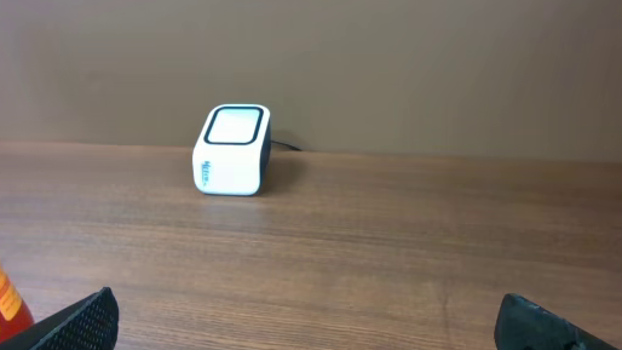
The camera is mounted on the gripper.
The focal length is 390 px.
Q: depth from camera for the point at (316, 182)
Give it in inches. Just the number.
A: 21.7
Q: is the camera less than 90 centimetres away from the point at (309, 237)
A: yep
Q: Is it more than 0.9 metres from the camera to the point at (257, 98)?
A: nope
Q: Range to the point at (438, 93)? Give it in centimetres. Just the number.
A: 57.4
